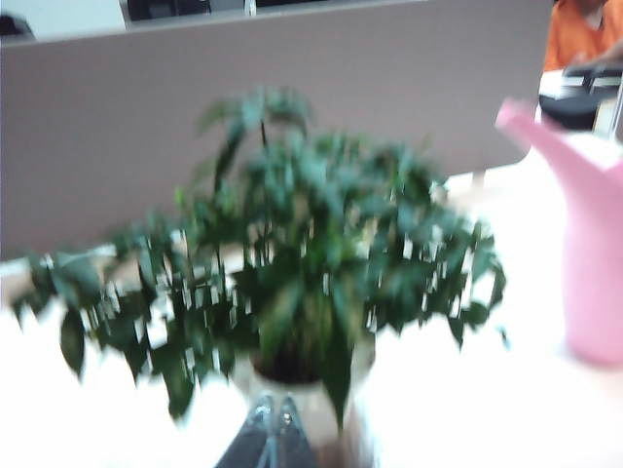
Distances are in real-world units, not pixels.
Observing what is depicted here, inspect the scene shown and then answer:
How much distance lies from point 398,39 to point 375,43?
3.8cm

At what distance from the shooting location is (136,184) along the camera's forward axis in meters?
0.697

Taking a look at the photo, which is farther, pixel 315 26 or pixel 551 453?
pixel 315 26

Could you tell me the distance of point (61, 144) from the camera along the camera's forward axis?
63.9cm

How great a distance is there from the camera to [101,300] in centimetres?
22.0

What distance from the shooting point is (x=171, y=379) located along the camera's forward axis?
21.1 centimetres

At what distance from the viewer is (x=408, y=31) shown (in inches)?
27.05

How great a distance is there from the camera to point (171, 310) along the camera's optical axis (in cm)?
23.0

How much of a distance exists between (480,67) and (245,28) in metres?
0.394

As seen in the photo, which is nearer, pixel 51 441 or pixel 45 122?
pixel 51 441

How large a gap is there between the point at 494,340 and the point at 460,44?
0.480 m

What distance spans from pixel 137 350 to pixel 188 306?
0.031 meters

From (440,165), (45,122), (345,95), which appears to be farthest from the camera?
(440,165)

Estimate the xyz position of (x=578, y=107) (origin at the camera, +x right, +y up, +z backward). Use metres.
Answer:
(0.624, 0.307, -1.070)

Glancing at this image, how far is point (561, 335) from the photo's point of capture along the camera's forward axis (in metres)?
0.503

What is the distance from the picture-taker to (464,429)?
0.412 m

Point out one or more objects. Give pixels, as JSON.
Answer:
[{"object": "plant", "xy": [293, 253]}]

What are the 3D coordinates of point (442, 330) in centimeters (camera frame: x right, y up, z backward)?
(14.6, -11.3, -52.6)
